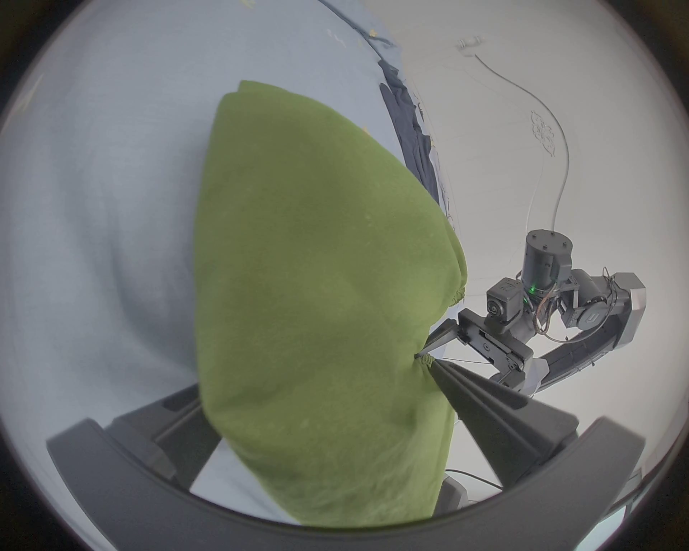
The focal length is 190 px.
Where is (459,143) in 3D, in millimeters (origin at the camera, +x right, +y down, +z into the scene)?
(533, -608, 659)

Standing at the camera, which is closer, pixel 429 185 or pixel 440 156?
pixel 429 185

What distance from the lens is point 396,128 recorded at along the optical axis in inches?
12.39

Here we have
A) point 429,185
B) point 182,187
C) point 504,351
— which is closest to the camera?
point 182,187

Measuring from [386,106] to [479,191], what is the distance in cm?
61.7

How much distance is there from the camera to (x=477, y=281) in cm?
72.3

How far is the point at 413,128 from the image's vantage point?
1.291 ft

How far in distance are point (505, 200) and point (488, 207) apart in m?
0.086

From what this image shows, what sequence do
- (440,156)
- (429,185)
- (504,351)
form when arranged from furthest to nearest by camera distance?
1. (440,156)
2. (429,185)
3. (504,351)

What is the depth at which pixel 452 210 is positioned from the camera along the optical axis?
747 millimetres

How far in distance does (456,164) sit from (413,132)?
48.1cm

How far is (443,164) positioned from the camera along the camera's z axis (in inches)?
28.66

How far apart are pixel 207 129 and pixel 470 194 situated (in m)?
0.929

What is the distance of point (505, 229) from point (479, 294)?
30.8cm

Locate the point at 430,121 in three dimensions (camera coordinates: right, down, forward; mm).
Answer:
(434, -772, 714)

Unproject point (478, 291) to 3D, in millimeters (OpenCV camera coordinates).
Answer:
(605, 74, 727)

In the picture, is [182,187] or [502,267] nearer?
[182,187]

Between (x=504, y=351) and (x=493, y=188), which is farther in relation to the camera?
(x=493, y=188)

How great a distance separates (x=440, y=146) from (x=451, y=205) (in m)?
0.299

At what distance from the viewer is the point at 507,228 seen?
614 mm

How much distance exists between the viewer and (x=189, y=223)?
6.0 cm

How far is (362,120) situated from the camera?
0.199m

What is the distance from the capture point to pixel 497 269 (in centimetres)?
66.6
